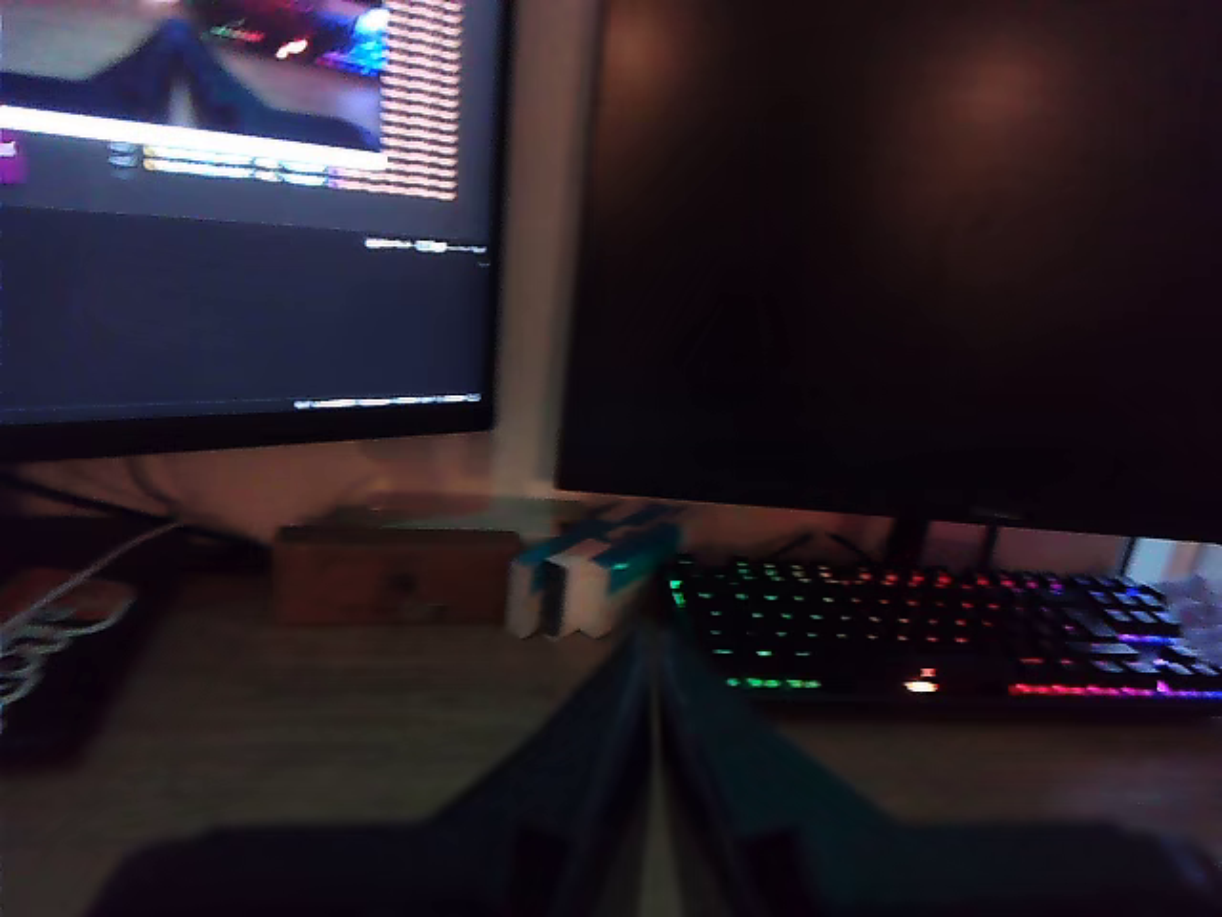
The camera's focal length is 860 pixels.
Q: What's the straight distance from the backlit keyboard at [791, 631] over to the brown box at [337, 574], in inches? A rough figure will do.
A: 11 in.
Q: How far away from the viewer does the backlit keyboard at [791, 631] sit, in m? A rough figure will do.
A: 0.51 m.
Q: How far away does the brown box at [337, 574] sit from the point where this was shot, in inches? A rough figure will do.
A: 20 in.
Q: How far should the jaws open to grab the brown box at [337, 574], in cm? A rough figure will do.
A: 6 cm.
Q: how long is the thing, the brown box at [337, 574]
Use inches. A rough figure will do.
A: 5 in.
